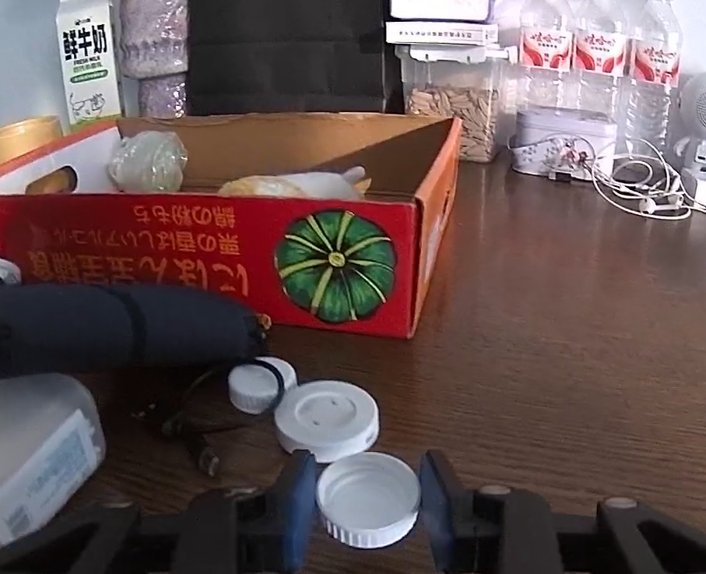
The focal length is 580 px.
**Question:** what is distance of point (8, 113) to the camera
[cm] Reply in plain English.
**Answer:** From where the picture was taken, point (8, 113) is about 96.3 cm away.

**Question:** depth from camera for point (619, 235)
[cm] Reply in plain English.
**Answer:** Along the camera's viewing axis, point (619, 235) is 41.8 cm out.

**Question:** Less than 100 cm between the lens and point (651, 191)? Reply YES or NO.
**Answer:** YES

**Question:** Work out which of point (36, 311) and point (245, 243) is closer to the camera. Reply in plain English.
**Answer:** For point (36, 311) versus point (245, 243), closer to the camera is point (36, 311).

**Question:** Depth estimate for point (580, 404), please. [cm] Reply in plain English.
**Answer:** As far as I can tell, point (580, 404) is 23.7 cm from the camera.

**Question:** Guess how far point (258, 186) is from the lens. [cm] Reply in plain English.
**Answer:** In camera coordinates, point (258, 186) has a depth of 31.9 cm.

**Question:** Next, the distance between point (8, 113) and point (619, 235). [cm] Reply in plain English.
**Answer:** The vector from point (8, 113) to point (619, 235) has a length of 108.4 cm.

